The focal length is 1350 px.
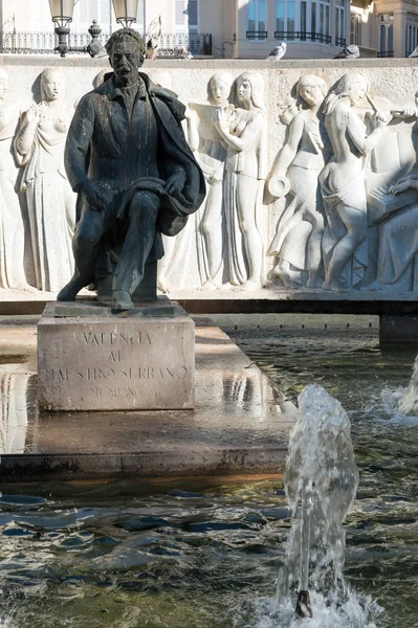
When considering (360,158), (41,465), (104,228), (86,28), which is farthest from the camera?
(86,28)

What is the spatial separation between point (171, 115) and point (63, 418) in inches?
74.5

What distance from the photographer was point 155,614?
15.6 ft

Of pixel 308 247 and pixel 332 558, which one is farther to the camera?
pixel 308 247

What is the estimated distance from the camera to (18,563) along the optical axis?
5215mm

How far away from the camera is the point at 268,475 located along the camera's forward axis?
6.33 meters

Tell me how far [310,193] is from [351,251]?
2.17 feet

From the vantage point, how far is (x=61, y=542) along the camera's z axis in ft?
17.9

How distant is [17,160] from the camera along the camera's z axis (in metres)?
12.3

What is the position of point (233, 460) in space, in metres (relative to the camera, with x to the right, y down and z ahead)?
(0.11, 0.68, 6.29)

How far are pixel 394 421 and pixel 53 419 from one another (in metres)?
2.19

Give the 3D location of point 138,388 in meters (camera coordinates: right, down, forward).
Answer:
(-0.38, 0.40, 7.22)

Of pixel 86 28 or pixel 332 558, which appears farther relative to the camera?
pixel 86 28

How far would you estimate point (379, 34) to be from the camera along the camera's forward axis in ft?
165

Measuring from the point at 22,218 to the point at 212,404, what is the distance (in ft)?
18.1

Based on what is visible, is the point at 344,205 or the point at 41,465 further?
the point at 344,205

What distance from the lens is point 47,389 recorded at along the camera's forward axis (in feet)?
23.4

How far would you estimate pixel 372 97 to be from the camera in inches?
488

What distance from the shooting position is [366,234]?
40.9ft

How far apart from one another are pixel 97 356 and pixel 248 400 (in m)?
0.95

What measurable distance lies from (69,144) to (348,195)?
5.23m

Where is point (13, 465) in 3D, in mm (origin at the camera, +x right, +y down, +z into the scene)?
(-895, 692, 6168)

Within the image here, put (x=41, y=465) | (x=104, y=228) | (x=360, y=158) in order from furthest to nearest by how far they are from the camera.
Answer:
(x=360, y=158) > (x=104, y=228) > (x=41, y=465)
